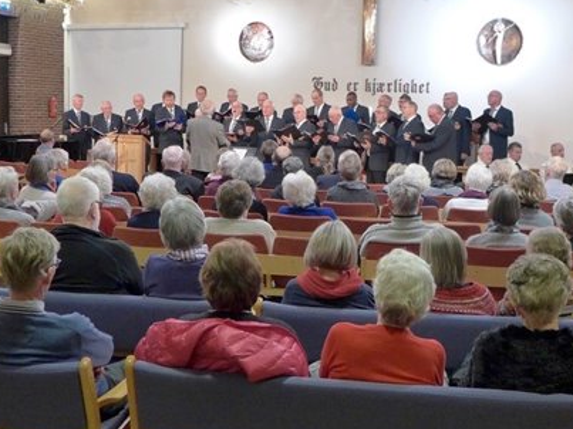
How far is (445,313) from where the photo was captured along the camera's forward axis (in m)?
3.13

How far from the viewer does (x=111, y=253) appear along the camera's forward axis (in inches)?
140

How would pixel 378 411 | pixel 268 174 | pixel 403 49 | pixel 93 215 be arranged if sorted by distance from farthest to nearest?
pixel 403 49
pixel 268 174
pixel 93 215
pixel 378 411

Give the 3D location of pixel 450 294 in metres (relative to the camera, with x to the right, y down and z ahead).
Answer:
(0.63, 0.31, 3.15)

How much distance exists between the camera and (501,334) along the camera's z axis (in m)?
2.36

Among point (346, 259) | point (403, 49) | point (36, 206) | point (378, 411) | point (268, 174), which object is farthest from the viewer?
point (403, 49)

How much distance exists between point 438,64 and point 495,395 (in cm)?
1023

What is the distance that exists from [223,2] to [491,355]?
11697mm

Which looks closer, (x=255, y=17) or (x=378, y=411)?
(x=378, y=411)

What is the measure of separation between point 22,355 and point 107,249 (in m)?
1.14

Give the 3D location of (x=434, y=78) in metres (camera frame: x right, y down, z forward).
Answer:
(2.15, -1.98, 11.92)

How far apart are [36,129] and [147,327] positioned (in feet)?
38.9

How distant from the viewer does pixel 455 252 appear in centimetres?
306

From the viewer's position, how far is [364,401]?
7.23ft

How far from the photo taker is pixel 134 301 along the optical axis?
10.6 feet

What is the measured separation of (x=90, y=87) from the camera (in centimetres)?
1441

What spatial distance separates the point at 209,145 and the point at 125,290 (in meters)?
7.65

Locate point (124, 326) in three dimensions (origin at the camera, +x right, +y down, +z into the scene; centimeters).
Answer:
(-63, 44, 324)

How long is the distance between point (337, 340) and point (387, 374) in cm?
18

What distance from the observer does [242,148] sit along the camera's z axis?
37.5ft

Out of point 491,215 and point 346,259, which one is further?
point 491,215

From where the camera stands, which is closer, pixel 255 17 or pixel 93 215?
pixel 93 215

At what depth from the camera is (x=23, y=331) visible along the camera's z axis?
2459mm
